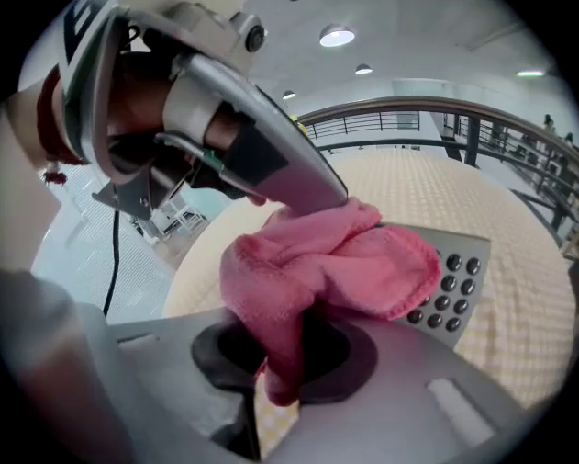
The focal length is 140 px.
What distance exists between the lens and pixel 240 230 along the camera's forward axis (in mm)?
382

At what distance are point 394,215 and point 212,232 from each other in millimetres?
506

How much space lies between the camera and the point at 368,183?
32.0cm

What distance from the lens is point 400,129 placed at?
4.28 m

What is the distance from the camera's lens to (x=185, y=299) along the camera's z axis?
24.5 cm

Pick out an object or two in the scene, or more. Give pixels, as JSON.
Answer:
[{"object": "cloth", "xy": [336, 263]}]

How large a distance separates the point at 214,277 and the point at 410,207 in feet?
1.39

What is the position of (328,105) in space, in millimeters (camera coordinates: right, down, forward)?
(1785, -5798, 4871)

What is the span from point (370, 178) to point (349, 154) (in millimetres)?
304

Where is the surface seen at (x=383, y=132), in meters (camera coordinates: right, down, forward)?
(4.257, -4.474, 4.743)

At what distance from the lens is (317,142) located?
21.514 ft

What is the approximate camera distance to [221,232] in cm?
40.9

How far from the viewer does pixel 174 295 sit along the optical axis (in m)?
0.27

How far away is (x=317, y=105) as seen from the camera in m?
5.04
